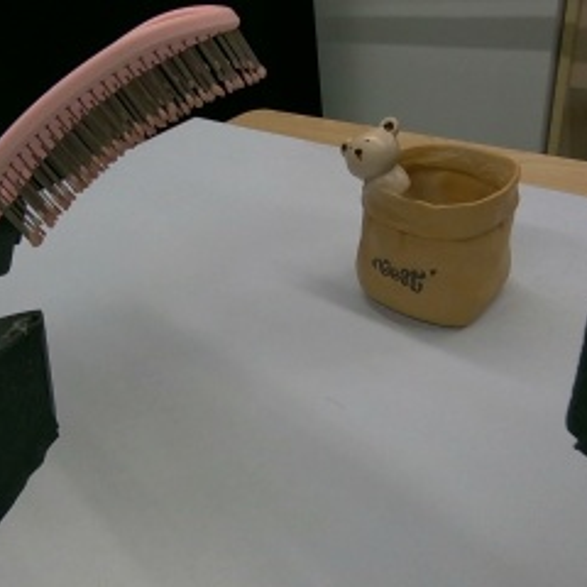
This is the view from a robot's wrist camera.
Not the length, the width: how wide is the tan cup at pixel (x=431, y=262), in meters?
0.074 m.
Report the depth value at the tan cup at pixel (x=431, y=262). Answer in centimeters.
26.7 cm.
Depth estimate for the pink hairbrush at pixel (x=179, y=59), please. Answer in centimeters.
18.5 cm.
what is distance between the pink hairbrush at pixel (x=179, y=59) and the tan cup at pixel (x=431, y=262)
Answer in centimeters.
15.5 cm.
